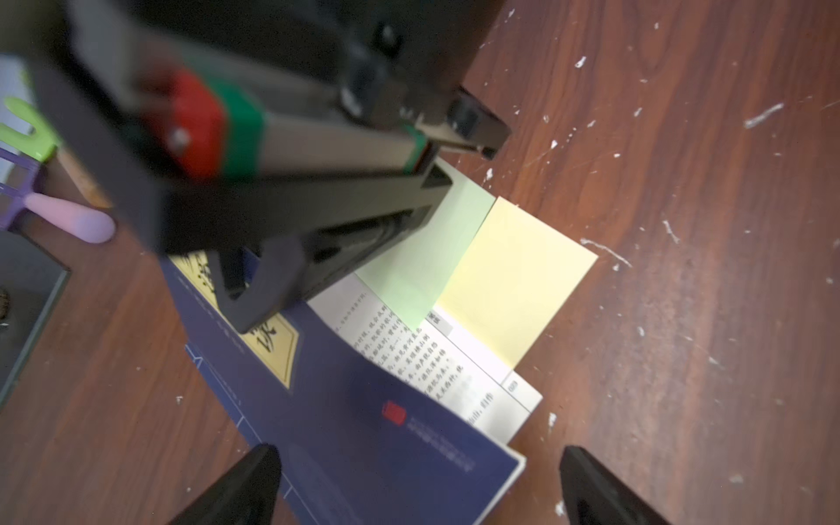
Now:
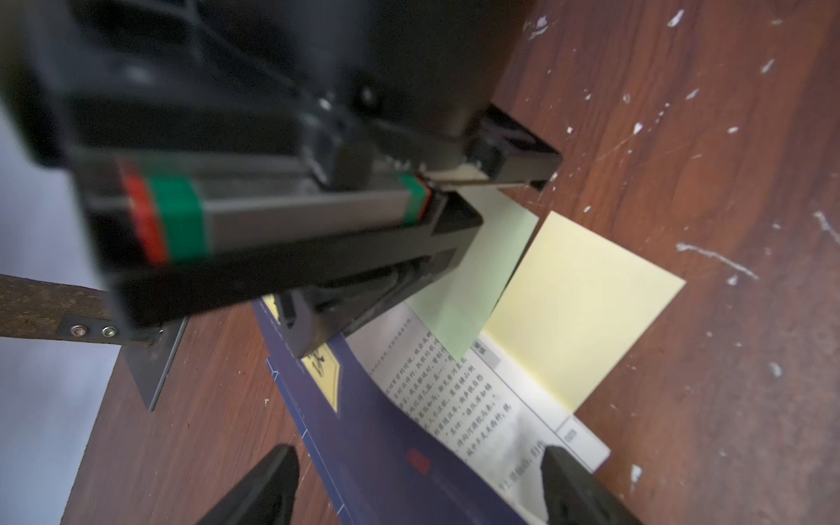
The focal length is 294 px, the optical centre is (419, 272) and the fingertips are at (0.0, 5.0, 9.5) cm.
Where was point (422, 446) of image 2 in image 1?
[399, 398]
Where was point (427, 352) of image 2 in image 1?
[382, 325]
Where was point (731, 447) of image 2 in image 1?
[614, 390]
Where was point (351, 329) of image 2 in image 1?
[312, 293]
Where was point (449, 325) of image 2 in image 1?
[405, 299]
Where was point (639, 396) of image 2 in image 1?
[555, 358]
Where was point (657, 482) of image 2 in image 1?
[567, 424]
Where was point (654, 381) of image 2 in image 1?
[565, 345]
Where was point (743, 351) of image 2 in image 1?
[622, 319]
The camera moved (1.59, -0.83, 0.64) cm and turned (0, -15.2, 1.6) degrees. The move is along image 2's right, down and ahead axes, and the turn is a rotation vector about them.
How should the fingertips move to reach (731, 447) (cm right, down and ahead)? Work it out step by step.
In image 1: (614, 390)
Lens distortion: small
Corrected for the turn = (614, 390) rotated by (0, 15.2, -1.6) degrees = (759, 413)
Parallax in y = 413 − 447 = -34 px
Pixels from centre = 413 − 272 = 141 px
Depth = (focal length × move down − pixels from centre × move ahead) / parallax = (294 × (-0.83) − 141 × 0.64) / (-34) = (-244.02 − 90.24) / (-34) = -334.26 / (-34) = 9.8 cm
Right of the camera ≈ 10.5 cm
Down from the camera ≈ 5.5 cm
Offset = (right, down, depth) − fingertips = (10.5, 5.5, 9.8) − (0.0, 5.0, 9.5) = (10.5, 0.5, 0.3) cm
If I closed now, would that point be between the fingertips? no
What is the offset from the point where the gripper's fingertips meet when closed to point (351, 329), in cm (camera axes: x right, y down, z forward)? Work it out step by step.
In image 1: (312, 293)
Lens distortion: small
Corrected for the turn = (312, 293) rotated by (0, 15.2, -1.6) degrees = (395, 294)
Parallax in x = 395 − 351 = 44 px
Pixels from centre = 395 − 419 = -24 px
Depth = (focal length × move right − pixels from centre × move ahead) / parallax = (294 × 1.59 − (-24) × 0.64) / 44 = (467.46 − (-15.36)) / 44 = 482.82 / 44 = 11.0 cm
Right of the camera = (x − centre x) × depth / focal length = (351 − 419) × 11.0 / 294 = -2.5 cm
Down from the camera = (y − centre y) × depth / focal length = (329 − 272) × 11.0 / 294 = 2.1 cm
Offset = (right, down, depth) − fingertips = (-2.5, 2.1, 11.0) − (0.0, 5.0, 9.5) = (-2.5, -2.9, 1.5) cm
If I closed now, would that point be between the fingertips? no
